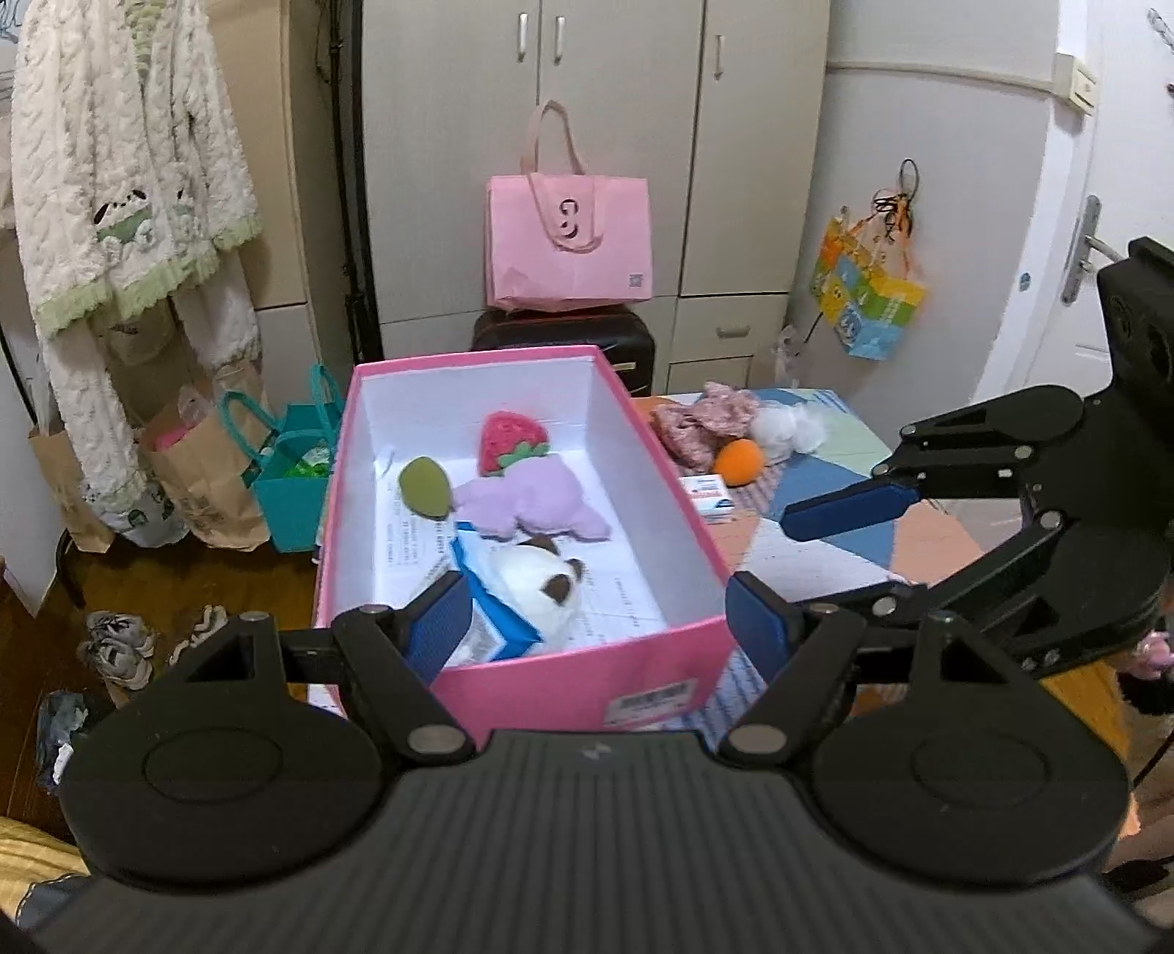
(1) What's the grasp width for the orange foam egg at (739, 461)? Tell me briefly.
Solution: To fit around the orange foam egg at (739, 461), the fingers should spread 44 mm.
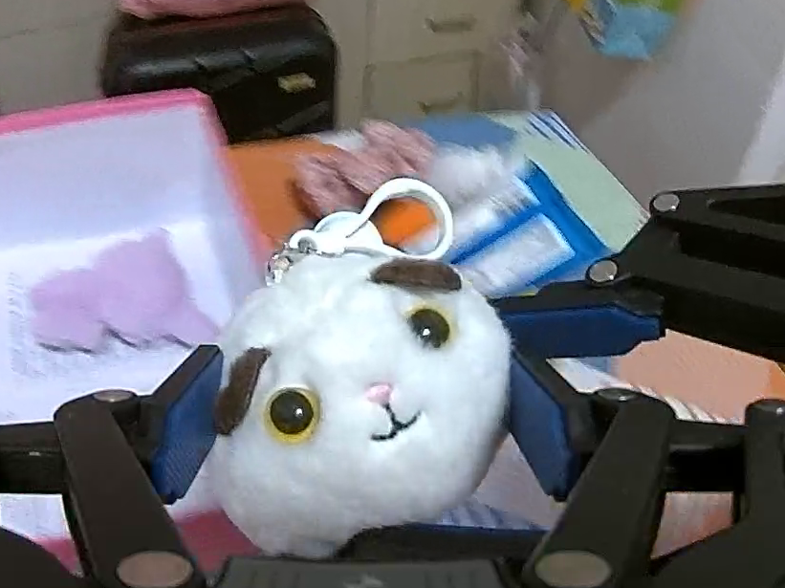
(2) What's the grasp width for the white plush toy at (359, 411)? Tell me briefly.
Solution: To fit around the white plush toy at (359, 411), the fingers should spread 56 mm.
